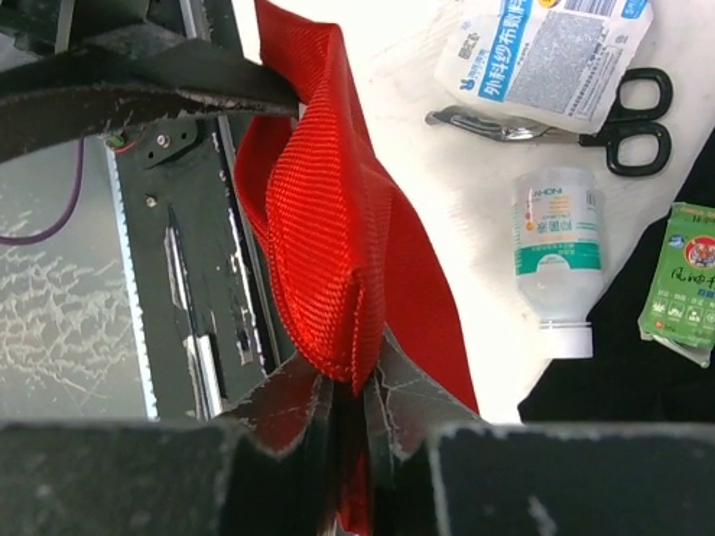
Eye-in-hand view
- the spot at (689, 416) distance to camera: 27.1 cm
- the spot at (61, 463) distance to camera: 3.3 cm
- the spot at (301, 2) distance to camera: 43.8 cm
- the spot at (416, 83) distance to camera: 38.3 cm
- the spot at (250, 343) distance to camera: 43.0 cm
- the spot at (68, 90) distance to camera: 15.2 cm
